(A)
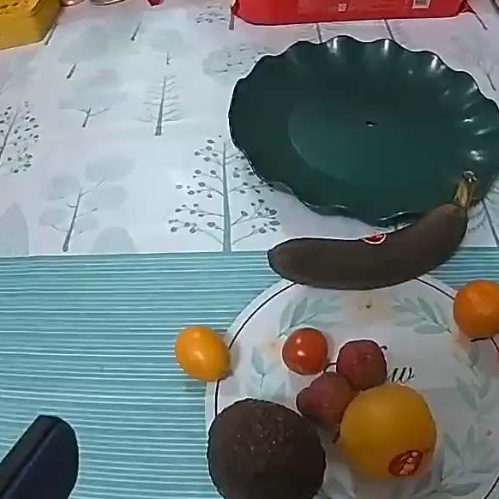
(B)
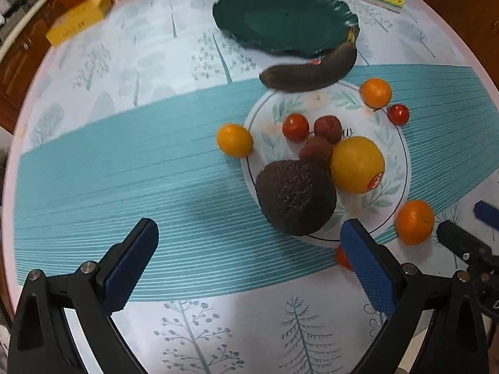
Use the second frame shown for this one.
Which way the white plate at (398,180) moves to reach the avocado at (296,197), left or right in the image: left.
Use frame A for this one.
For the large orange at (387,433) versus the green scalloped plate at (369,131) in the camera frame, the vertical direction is down.
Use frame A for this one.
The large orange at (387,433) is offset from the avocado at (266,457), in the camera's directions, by 62 millimetres to the right, 6 millimetres up and 18 millimetres forward.
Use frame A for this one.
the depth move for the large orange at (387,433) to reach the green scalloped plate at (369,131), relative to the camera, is farther
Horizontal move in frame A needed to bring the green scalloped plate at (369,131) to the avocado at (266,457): left.
